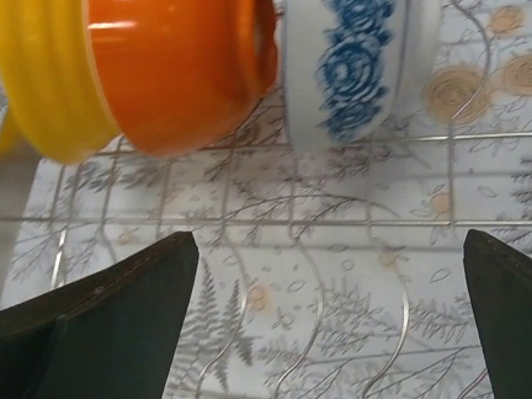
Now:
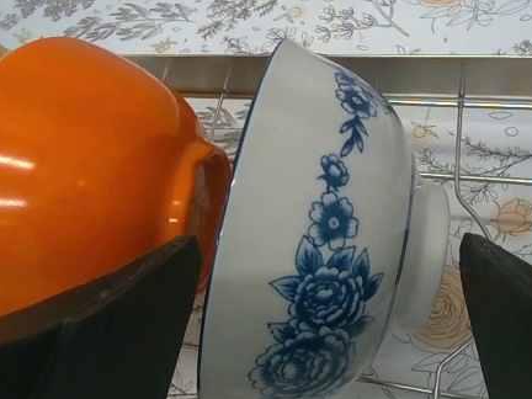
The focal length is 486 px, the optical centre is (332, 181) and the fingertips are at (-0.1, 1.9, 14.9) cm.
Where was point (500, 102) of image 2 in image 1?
out of view
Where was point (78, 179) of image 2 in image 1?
[170, 5]
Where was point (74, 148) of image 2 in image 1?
out of view
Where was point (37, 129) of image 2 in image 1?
out of view
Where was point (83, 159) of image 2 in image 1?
out of view
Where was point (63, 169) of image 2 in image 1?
out of view
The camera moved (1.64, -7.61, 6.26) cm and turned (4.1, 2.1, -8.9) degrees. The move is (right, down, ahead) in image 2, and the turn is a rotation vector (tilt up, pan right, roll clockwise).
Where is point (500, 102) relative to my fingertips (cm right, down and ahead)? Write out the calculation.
Same point in image 1: out of view, so can't triangulate
Estimated depth ~ 25.1 cm
Right of the camera = (x - centre x) * depth / focal length = (500 - 332) * 25.1 / 486 = 8.7 cm
Down from the camera = (y - centre y) * depth / focal length = (102 - 181) * 25.1 / 486 = -4.1 cm
Offset = (right, down, depth) - fingertips = (8.7, -4.1, 25.1) - (-0.1, 1.9, 14.9) = (8.8, -6.0, 10.2) cm
Is that point where the fingertips would close? no
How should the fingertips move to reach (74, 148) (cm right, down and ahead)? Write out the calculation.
Same point in image 1: out of view, so can't triangulate
Estimated depth ~ 13.4 cm
Right of the camera = (x - centre x) * depth / focal length = (74 - 332) * 13.4 / 486 = -7.1 cm
Down from the camera = (y - centre y) * depth / focal length = (148 - 181) * 13.4 / 486 = -0.9 cm
Offset = (right, down, depth) - fingertips = (-7.1, -0.9, 13.4) - (-0.1, 1.9, 14.9) = (-7.0, -2.8, -1.5) cm
Is that point where the fingertips would close? no
